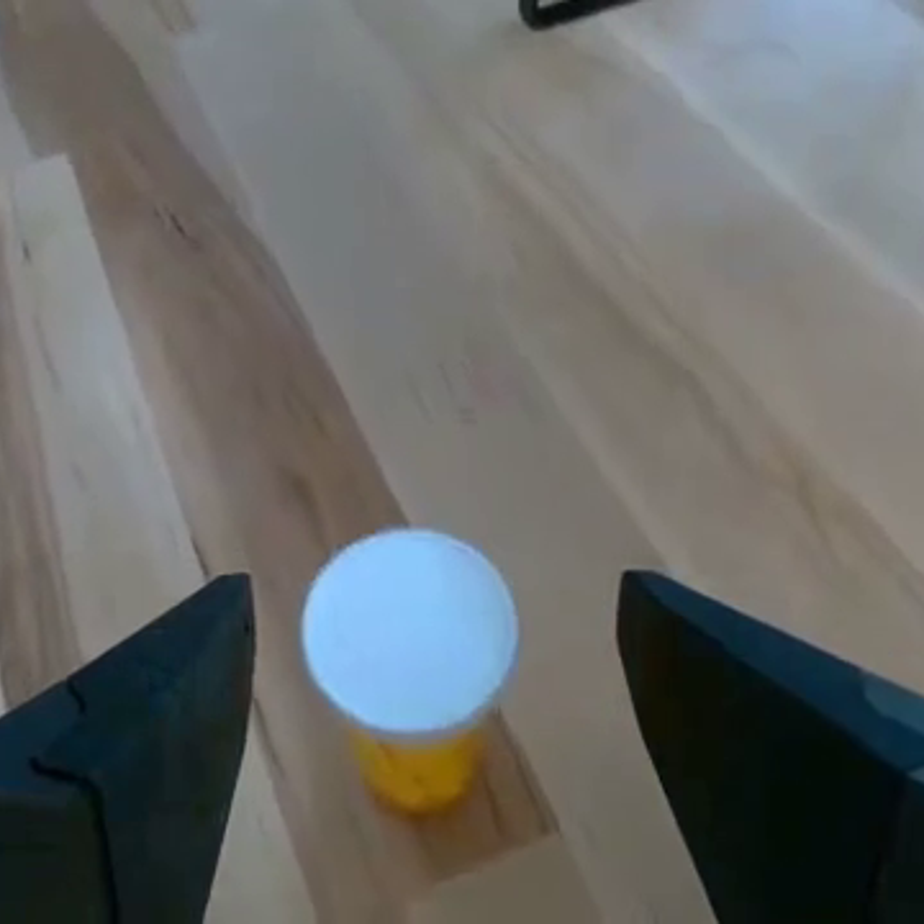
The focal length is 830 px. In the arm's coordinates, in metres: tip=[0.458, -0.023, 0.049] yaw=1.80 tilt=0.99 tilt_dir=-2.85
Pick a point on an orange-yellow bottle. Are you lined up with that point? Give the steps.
Orange-yellow bottle: at (409, 612)
Where the gripper would land if it went straight down: (450, 605)
Gap right in the image ≈ -0.005 m
Gap up in the image ≈ -0.005 m
Image right, in the arm's axes = (cos(yaw), sin(yaw)) = (cos(1.80), sin(1.80)) = (-0.227, 0.974)
Image up, in the arm's axes = (-sin(yaw), cos(yaw)) = (-0.974, -0.227)
Move = gap right × image right + gap up × image up = -0.005 × (-0.227, 0.974) + (-0.005) × (-0.974, -0.227) = (0.006, -0.004) m
New position = tip + move = (0.458, -0.023) + (0.006, -0.004) = (0.464, -0.027) m
Distance to move = √(0.006² + (-0.004)²) = 0.007 m
Lined up (within 0.02 m)? 0.007 < 0.02, so yes
